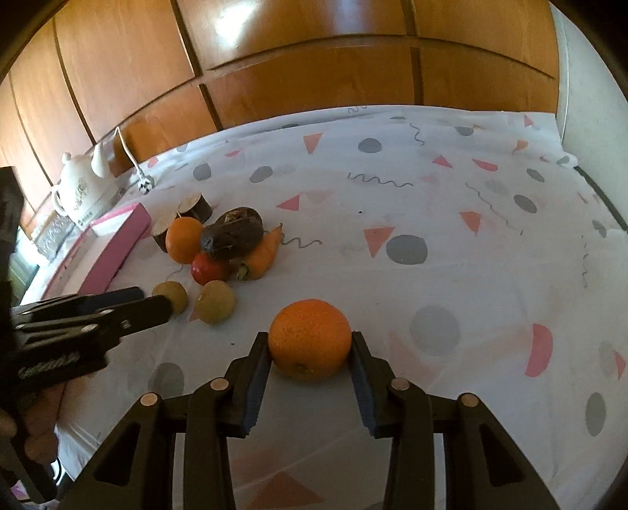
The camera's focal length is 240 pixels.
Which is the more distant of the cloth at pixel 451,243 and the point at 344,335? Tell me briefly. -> The cloth at pixel 451,243 sits farther back.
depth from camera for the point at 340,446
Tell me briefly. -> About 9.0 cm.
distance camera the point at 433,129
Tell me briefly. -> 23.4 cm from the camera.
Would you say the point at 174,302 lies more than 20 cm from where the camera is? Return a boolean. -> False
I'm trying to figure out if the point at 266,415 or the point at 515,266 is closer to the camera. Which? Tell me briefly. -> The point at 266,415 is nearer the lens.
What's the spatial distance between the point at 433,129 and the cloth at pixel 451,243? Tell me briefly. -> Just about 18.6 cm.
